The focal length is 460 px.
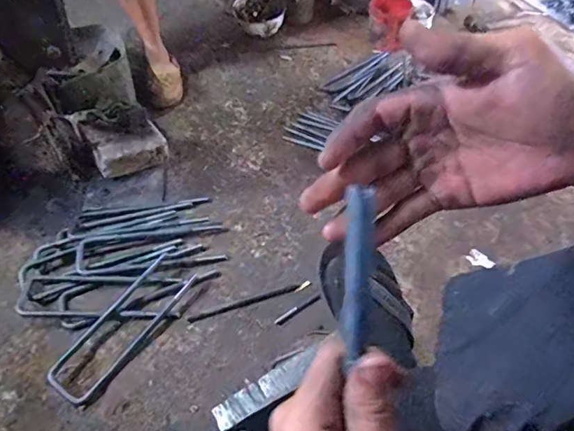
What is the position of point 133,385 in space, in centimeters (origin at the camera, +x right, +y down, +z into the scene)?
(-31.8, 35.3, 94.8)

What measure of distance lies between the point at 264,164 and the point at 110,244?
50.7 centimetres

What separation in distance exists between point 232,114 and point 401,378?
1.006 metres

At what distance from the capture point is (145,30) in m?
1.554

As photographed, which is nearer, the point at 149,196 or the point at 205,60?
the point at 149,196

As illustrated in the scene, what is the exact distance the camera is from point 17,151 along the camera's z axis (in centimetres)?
121.5

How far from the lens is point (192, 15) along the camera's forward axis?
185.1cm

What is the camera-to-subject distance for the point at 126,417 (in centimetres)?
90.7

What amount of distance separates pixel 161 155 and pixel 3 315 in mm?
579

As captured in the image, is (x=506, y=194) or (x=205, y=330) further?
(x=205, y=330)

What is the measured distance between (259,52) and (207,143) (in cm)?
56.4

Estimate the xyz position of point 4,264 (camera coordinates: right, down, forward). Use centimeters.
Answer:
(-70.1, 12.1, 113.0)

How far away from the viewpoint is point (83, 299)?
106.6 cm

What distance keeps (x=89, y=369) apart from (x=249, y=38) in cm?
136.6

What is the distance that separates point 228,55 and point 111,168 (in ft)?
2.472

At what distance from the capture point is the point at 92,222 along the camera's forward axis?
1192 millimetres

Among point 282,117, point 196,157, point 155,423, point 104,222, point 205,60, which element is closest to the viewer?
point 155,423

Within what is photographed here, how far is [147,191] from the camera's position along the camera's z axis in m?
1.289

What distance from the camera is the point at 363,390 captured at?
0.738 feet

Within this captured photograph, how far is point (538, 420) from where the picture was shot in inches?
33.99

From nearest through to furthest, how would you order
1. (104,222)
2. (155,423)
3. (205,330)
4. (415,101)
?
1. (415,101)
2. (155,423)
3. (205,330)
4. (104,222)

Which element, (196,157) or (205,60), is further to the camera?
(205,60)

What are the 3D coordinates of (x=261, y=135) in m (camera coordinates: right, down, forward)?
(-0.082, -0.259, 1.480)
